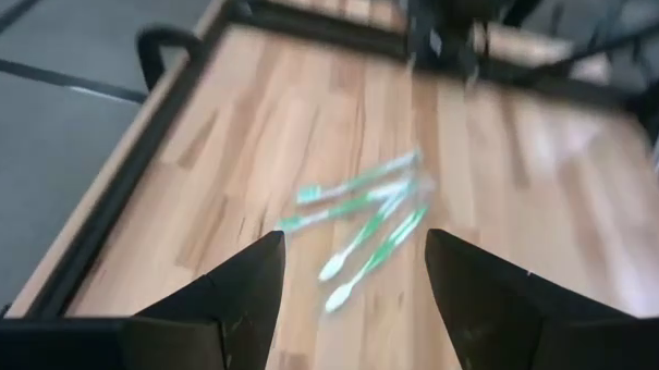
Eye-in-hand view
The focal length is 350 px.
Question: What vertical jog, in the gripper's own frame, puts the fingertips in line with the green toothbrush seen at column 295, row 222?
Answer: down by 12.5 cm

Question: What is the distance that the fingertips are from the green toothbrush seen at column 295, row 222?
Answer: 29.7 cm

